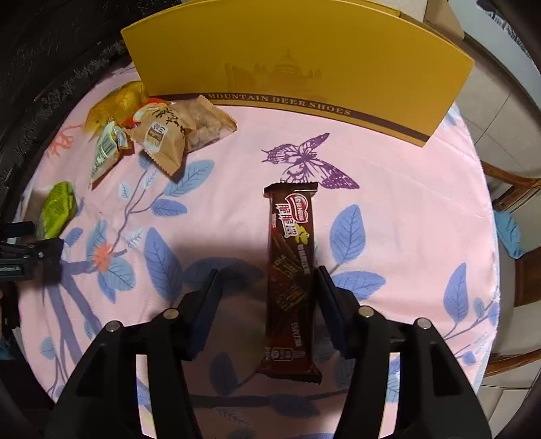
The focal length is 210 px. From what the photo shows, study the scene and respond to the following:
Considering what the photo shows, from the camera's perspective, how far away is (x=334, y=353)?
104mm

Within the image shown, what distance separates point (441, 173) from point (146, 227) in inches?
10.96

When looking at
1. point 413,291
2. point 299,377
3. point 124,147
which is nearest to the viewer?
point 299,377

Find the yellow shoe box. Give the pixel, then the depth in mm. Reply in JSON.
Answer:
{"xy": [298, 57], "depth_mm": 128}

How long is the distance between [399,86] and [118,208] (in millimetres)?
264

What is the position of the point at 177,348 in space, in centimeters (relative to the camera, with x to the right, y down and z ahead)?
(-3.4, 4.8, 6.2)

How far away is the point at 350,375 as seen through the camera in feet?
0.32

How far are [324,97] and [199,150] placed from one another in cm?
12.3

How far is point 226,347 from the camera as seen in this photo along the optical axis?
4.27 inches

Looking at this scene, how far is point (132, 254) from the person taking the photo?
13.4cm

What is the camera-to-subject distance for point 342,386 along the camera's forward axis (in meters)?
0.09

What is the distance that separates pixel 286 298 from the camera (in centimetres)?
10.8

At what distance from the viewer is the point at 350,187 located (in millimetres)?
150

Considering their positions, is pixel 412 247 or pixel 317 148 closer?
pixel 412 247

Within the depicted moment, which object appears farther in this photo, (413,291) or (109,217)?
(109,217)

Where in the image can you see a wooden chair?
(517, 270)

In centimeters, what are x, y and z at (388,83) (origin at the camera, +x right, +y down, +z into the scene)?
(9.9, -11.4, 12.2)

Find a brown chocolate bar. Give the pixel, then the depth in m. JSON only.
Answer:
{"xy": [292, 270], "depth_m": 0.114}

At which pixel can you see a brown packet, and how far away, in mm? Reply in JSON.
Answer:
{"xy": [162, 135], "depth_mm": 136}

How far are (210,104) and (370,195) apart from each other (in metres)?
0.17

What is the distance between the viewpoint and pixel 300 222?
0.12 m
